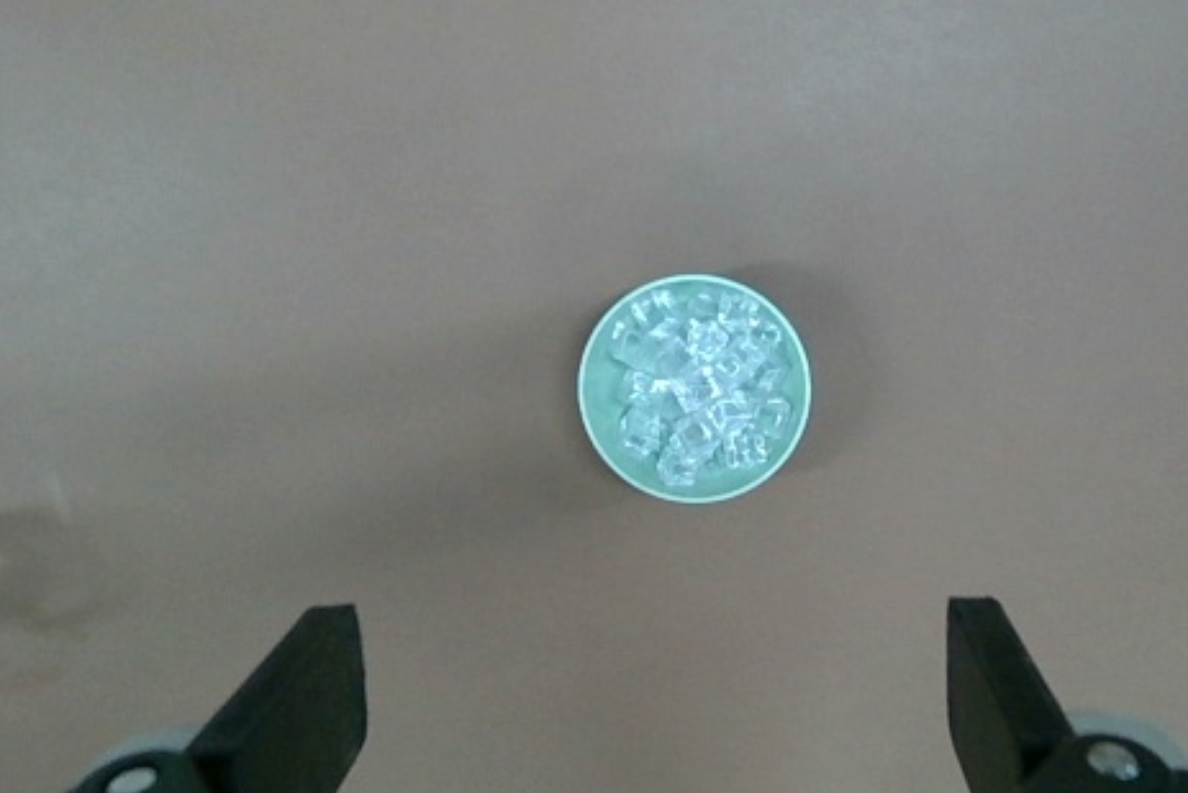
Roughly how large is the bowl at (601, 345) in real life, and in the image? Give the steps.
Physical size: about 13.5 cm
Opposite edges: (578, 390), (812, 390)
Size in pixels = 812 - 578 = 234 px
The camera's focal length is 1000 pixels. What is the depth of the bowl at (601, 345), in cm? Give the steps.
Distance = focal length * physical size / size in pixels = 1000 * 13.5 / 234 = 57.7 cm
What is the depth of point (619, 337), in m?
0.582
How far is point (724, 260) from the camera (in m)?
0.615
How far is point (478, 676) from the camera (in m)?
0.649
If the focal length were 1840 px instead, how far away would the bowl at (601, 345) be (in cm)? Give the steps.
Distance = focal length * physical size / size in pixels = 1840 * 13.5 / 234 = 106.2 cm
